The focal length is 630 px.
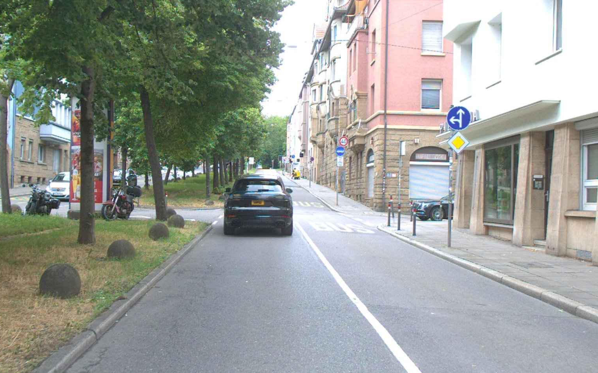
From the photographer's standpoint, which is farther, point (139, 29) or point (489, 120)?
point (489, 120)

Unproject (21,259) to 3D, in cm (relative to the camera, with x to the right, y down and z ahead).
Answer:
(-427, 108, 963)

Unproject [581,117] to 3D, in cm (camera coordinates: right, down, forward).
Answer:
(600, -140, 1364)

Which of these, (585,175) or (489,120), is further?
(489,120)

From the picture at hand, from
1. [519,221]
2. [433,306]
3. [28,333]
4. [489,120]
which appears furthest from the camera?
[489,120]

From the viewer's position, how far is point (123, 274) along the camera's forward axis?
9.35m

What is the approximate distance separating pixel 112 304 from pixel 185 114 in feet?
47.6

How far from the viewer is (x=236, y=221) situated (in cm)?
1706

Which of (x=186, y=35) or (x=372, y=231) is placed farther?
(x=372, y=231)

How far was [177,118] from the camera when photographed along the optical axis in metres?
20.8

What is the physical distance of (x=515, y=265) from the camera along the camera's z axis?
483 inches

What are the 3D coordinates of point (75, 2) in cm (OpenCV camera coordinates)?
(-265, -208, 742)

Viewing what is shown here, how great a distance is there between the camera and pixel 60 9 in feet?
24.4

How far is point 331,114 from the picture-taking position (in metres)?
57.3

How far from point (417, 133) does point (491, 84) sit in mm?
18543

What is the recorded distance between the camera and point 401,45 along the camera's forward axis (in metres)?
37.0

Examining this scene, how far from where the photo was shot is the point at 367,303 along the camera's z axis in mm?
8115

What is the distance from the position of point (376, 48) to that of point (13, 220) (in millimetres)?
26631

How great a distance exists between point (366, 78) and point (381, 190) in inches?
334

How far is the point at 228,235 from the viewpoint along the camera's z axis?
17.8m

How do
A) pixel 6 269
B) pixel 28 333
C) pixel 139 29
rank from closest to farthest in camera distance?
pixel 28 333, pixel 6 269, pixel 139 29

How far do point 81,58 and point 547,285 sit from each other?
24.7 ft

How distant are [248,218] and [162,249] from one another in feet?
14.6
